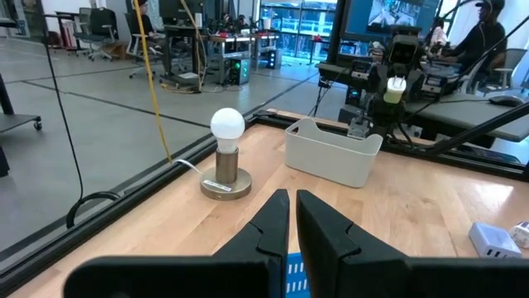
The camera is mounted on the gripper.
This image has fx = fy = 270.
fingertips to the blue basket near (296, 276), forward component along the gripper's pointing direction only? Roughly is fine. around 14 cm
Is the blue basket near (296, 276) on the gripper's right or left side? right
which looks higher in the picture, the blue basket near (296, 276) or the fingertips the fingertips
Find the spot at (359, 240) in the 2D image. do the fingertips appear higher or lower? higher
